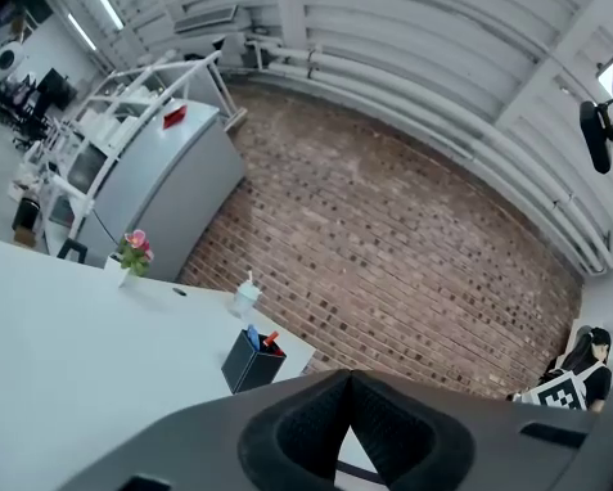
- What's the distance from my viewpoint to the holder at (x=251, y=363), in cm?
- Roughly 35.4cm.
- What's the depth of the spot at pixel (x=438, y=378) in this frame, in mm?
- Looks like 903mm.
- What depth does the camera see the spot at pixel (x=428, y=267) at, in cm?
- Somewhere near 113.3cm.
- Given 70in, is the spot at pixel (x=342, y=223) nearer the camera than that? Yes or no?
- Yes
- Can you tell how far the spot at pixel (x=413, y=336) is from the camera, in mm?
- 1022mm from the camera.
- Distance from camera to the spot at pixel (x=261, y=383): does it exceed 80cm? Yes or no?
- No
